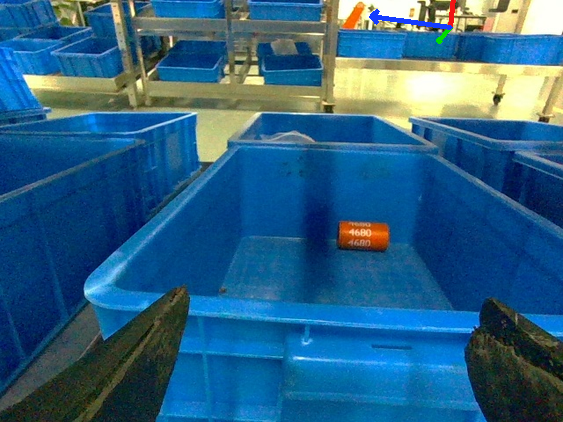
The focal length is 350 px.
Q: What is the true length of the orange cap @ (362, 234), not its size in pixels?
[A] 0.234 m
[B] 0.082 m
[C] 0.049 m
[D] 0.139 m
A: B
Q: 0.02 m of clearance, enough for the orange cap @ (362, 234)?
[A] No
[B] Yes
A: A
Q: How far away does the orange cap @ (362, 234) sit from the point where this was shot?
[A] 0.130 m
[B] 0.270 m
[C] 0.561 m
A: C
